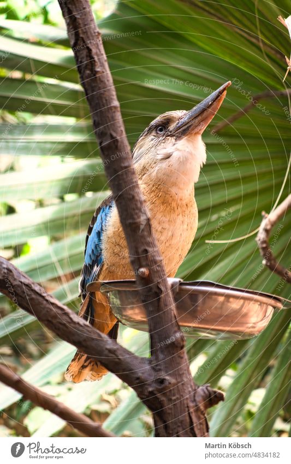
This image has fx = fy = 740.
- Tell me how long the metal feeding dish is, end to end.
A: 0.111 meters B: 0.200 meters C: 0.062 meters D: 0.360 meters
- B
